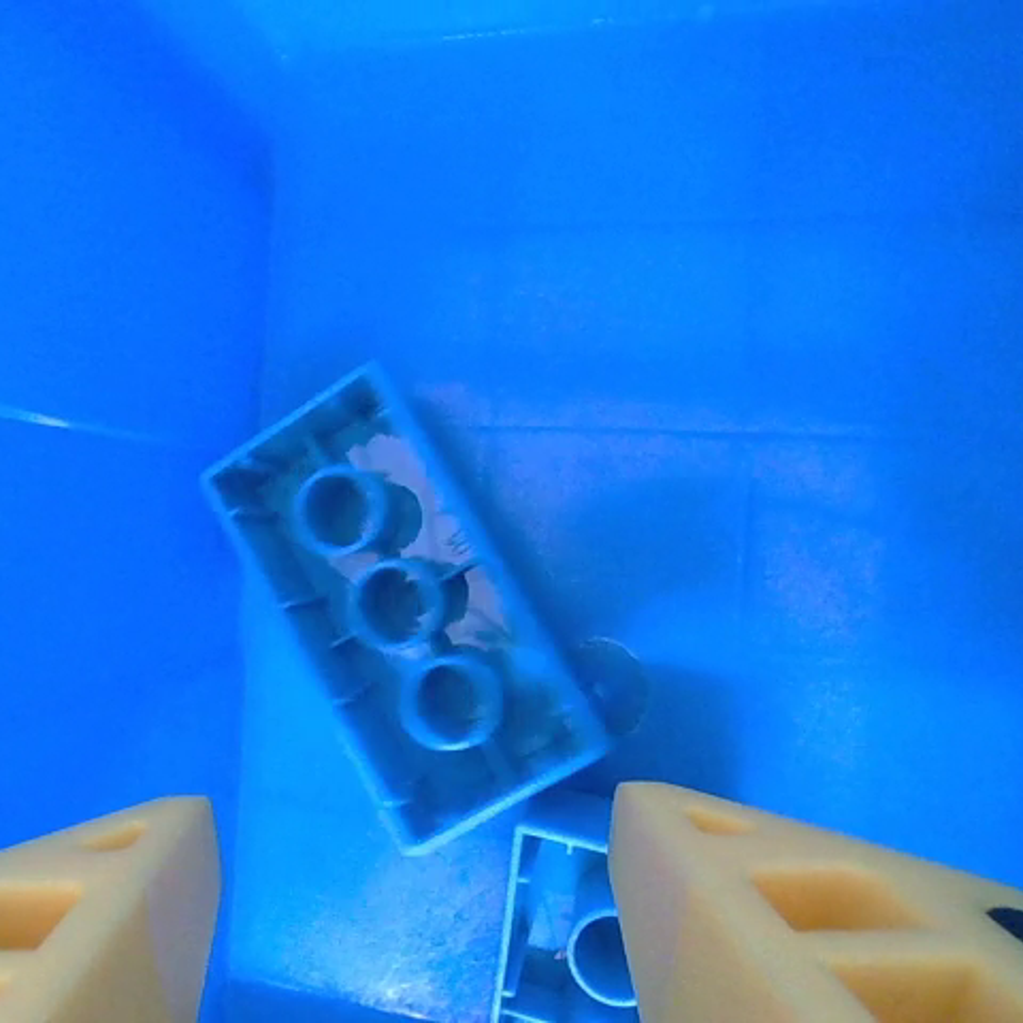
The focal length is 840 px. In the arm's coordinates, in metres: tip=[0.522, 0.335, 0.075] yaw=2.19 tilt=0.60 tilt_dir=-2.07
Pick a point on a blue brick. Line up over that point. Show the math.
Blue brick: at (401, 610)
Spot straight below the gripper: (462, 778)
Offset right in the image ≈ -0.008 m
Offset up in the image ≈ 0.024 m
Image right, in the arm's axes = (cos(yaw), sin(yaw)) = (cos(2.19), sin(2.19)) = (-0.580, 0.814)
Image up, in the arm's axes = (-sin(yaw), cos(yaw)) = (-0.814, -0.580)
Move = offset right × image right + offset up × image up = -0.008 × (-0.580, 0.814) + 0.024 × (-0.814, -0.580) = (-0.015, -0.020) m
Goal = tip + move = (0.522, 0.335) + (-0.015, -0.020) = (0.507, 0.315) m
Length of the move = √((-0.015)² + (-0.020)²) = 0.025 m
Lined up before the move (within 0.02 m)? 0.025 ≥ 0.02, so no
